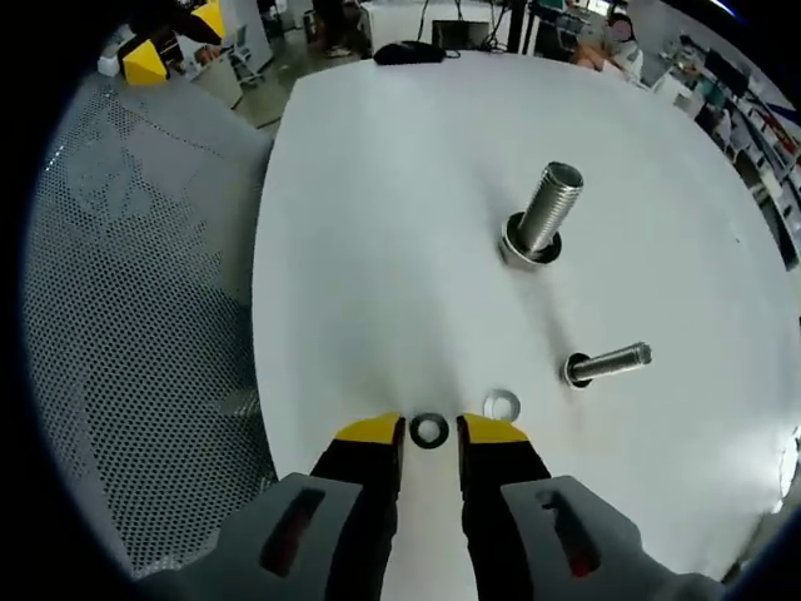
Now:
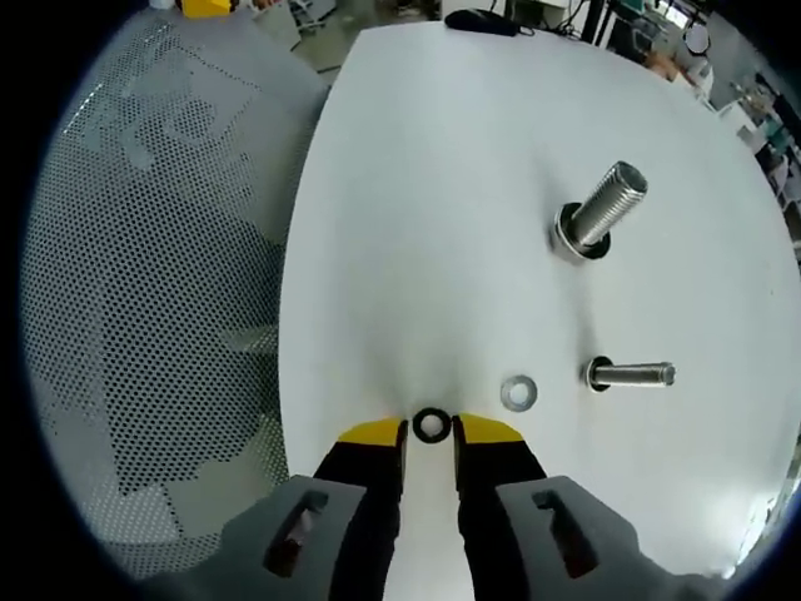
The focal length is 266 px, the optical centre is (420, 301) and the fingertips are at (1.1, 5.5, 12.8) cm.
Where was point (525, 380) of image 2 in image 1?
[505, 394]
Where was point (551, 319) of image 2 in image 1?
[518, 329]
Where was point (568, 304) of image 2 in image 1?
[532, 310]
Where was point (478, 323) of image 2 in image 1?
[447, 347]
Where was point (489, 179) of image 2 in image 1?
[434, 206]
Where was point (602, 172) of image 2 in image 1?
[542, 176]
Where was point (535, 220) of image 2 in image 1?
[484, 237]
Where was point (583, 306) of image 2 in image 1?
[548, 309]
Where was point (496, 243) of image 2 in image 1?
[449, 267]
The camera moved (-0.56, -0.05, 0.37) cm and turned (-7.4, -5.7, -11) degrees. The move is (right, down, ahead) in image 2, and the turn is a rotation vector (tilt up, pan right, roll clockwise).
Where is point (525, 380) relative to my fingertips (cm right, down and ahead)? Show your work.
Match in image 1: (505, 394)
Lens distortion: too large to triangulate
Estimated depth ≈ 12.8 cm
Right of the camera ≈ 5.5 cm
Down from the camera ≈ 4.2 cm
Offset = (right, down, depth) - fingertips = (5.5, 4.2, 12.8) - (1.1, 5.5, 12.8) = (4.4, -1.3, 0.0) cm
Between the fingers? maybe
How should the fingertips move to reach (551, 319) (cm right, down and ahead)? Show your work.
Match in image 1: (518, 329)
Lens distortion: small
With the camera's turn undone = (518, 329) rotated by (7.4, 5.7, 11) degrees = (544, 317)
Shift in x = 544 - 551 = -7 px, too small to triangulate
Estimated depth ≈ 13.5 cm
Right of the camera ≈ 7.3 cm
Down from the camera ≈ 1.0 cm
Offset = (right, down, depth) - fingertips = (7.3, 1.0, 13.5) - (1.1, 5.5, 12.8) = (6.2, -4.5, 0.7) cm
Between the fingers? no
